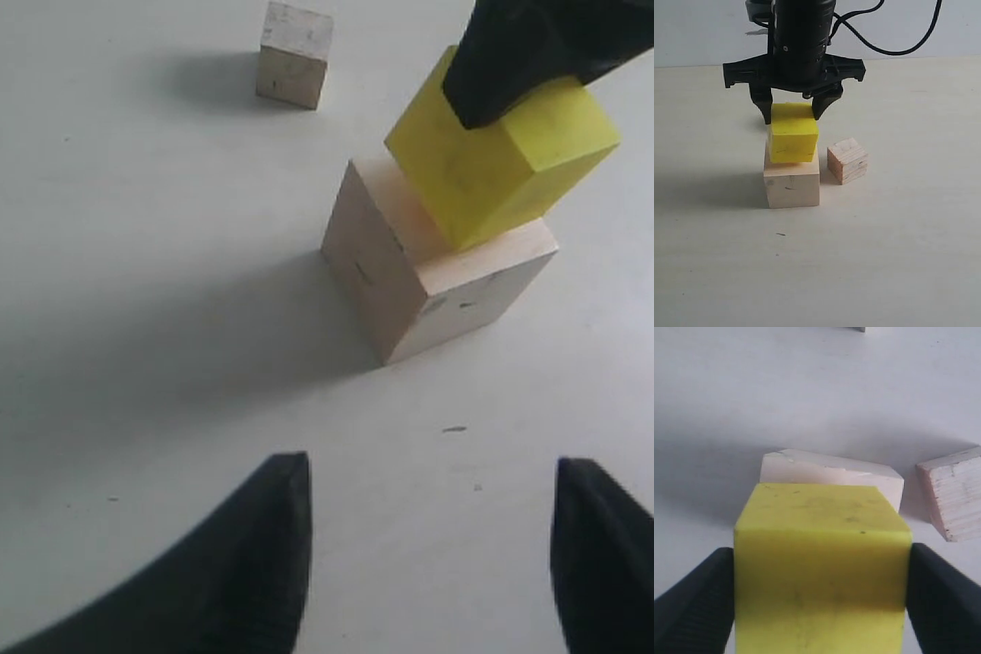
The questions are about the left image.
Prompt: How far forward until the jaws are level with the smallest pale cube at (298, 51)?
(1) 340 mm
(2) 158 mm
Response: (1) 340 mm

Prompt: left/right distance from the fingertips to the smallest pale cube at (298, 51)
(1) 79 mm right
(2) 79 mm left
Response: (2) 79 mm left

